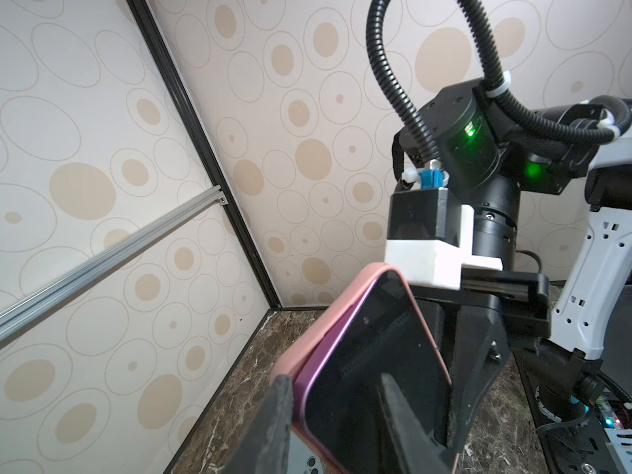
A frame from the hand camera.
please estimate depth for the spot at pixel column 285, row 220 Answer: The spot at pixel column 285, row 220 sits about 84.7cm away.
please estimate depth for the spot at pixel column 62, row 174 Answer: The spot at pixel column 62, row 174 sits about 53.4cm away.
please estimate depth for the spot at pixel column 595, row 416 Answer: The spot at pixel column 595, row 416 sits about 39.8cm away.
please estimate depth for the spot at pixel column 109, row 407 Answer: The spot at pixel column 109, row 407 sits about 56.0cm away.
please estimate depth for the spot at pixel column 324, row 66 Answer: The spot at pixel column 324, row 66 sits about 61.0cm away.
